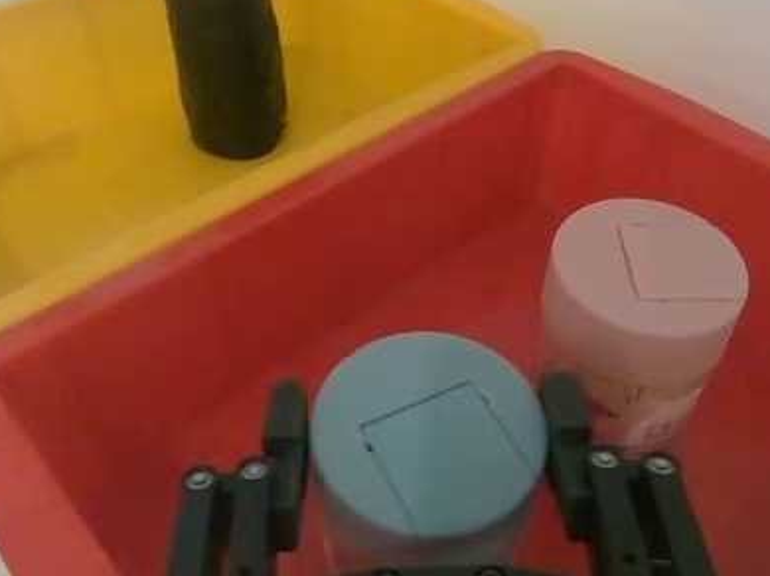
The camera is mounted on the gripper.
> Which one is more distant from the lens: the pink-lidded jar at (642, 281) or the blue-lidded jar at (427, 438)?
the pink-lidded jar
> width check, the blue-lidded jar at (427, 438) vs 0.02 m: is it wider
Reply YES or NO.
YES
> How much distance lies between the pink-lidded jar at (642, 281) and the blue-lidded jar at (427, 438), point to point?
approx. 7.0 cm
